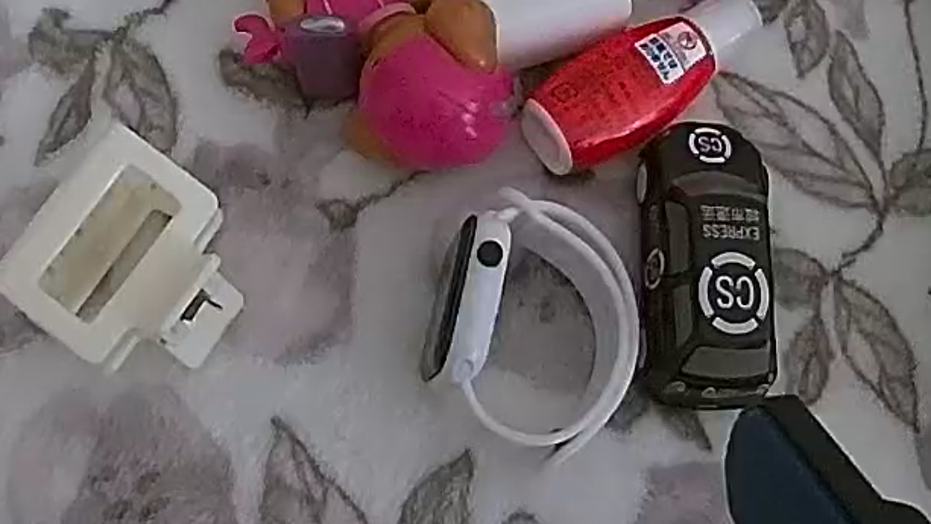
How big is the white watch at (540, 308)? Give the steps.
Real span: about 5.9 cm
Opposite edges: (505, 440), (568, 207)
Span in the image = sqrt((568 - 505)^2 + (440 - 207)^2) = 241 px
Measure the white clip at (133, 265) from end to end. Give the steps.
Real span: about 5.6 cm
Opposite edges: (48, 199), (222, 334)
Span in the image = sqrt((222 - 48)^2 + (334 - 199)^2) = 220 px
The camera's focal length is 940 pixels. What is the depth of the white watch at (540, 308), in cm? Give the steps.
Distance = focal length * real span / span in the image = 940 * 5.9 / 241 = 23.0 cm
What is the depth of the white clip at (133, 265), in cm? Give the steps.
Distance = focal length * real span / span in the image = 940 * 5.6 / 220 = 23.9 cm
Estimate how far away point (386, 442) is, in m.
0.22
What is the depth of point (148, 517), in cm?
21.2
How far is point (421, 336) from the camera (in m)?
0.23
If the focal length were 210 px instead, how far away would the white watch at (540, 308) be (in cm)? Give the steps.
Distance = focal length * real span / span in the image = 210 * 5.9 / 241 = 5.1 cm
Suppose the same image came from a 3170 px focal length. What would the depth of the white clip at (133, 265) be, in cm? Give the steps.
Distance = focal length * real span / span in the image = 3170 * 5.6 / 220 = 80.7 cm
